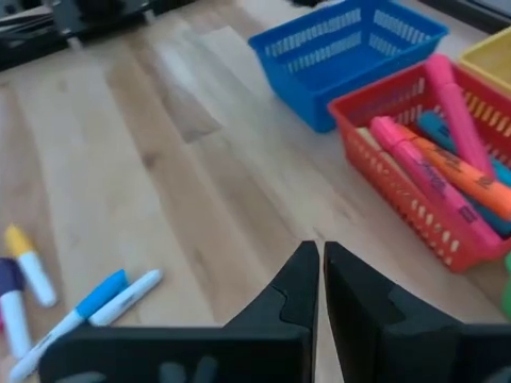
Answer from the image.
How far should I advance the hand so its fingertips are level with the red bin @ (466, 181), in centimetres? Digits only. 12.7
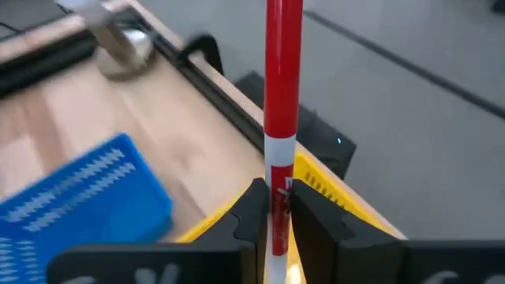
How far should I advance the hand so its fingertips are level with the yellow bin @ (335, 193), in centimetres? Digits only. 10.0
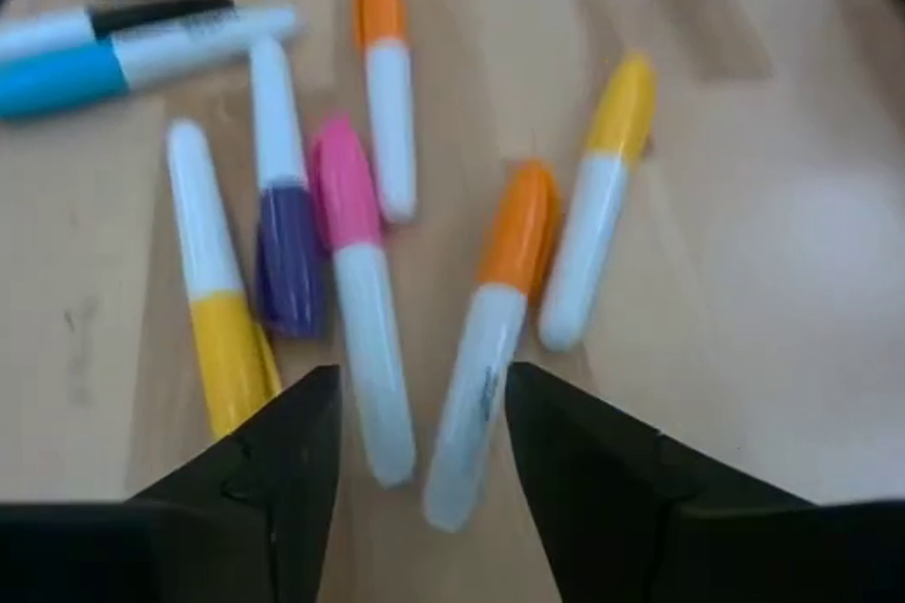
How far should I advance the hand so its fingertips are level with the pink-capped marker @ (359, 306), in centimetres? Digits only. 1.8
